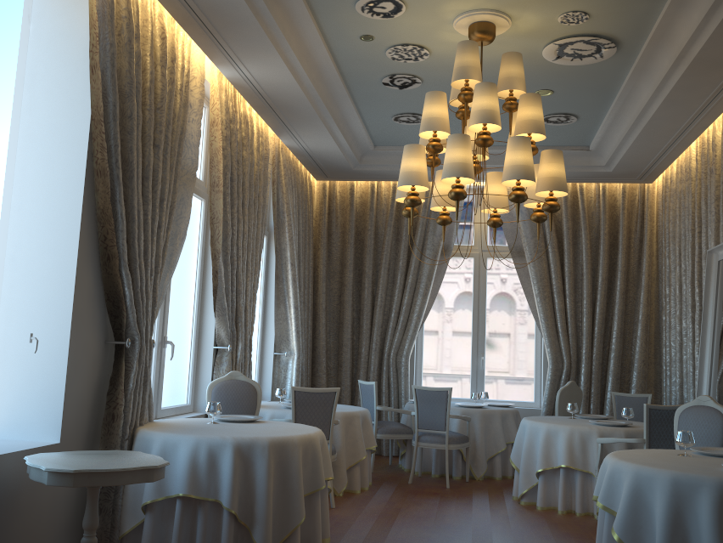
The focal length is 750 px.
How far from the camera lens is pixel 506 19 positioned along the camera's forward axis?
6.31 meters

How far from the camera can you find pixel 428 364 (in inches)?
702

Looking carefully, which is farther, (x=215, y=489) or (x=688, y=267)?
(x=688, y=267)

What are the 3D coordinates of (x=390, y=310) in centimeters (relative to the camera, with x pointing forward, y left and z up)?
(1116, -43, -58)

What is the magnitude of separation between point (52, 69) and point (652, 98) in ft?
18.4

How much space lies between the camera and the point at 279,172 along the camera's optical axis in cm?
980

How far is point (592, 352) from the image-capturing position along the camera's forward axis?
10642mm

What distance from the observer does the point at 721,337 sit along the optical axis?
711 centimetres

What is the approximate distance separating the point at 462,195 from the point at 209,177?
344cm

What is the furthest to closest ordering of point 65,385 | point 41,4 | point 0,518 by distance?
point 41,4, point 65,385, point 0,518

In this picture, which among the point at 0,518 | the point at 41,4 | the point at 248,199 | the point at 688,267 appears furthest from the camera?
the point at 688,267

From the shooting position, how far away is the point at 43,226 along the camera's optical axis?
519cm

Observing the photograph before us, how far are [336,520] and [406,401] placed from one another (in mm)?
4351

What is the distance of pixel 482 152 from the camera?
20.6 feet

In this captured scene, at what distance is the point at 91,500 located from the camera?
14.2 ft

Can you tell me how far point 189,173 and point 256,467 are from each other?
283cm

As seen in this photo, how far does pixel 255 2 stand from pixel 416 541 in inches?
173

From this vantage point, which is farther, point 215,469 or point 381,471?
point 381,471

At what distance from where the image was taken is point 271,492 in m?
5.19

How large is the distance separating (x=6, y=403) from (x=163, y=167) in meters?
2.16

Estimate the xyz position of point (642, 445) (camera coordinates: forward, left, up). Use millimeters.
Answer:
(7284, -2708, -1674)

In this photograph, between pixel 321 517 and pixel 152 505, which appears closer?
pixel 152 505

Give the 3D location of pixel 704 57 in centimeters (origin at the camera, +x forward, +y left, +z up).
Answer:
(636, -292, 182)
